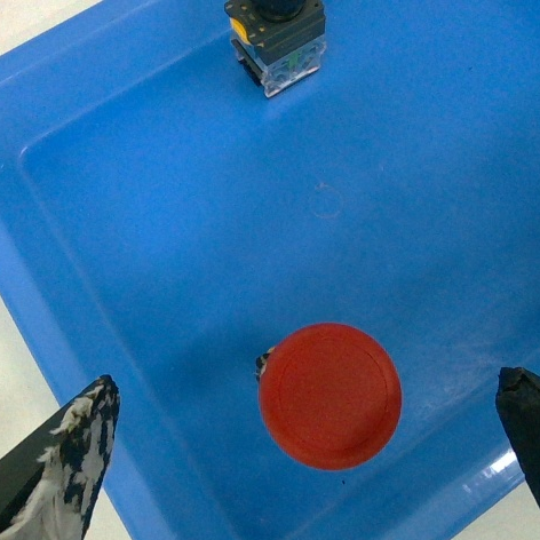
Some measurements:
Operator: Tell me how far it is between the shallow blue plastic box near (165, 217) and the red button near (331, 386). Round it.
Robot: 0.13 meters
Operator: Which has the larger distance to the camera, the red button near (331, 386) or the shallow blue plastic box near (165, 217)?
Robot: the shallow blue plastic box
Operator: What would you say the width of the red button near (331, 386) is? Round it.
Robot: 0.04 meters
